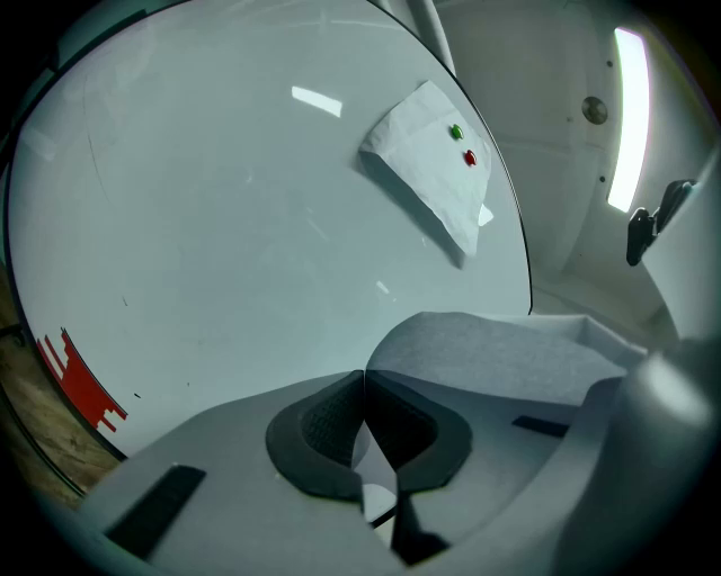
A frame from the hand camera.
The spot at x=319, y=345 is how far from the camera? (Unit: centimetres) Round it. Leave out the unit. 14
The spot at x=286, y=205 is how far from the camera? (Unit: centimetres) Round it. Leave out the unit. 12
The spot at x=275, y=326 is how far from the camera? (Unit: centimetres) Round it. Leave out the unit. 12
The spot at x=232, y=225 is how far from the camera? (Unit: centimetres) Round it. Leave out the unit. 10
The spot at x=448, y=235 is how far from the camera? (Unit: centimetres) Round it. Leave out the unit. 21
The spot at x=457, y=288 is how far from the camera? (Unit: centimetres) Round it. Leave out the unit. 22
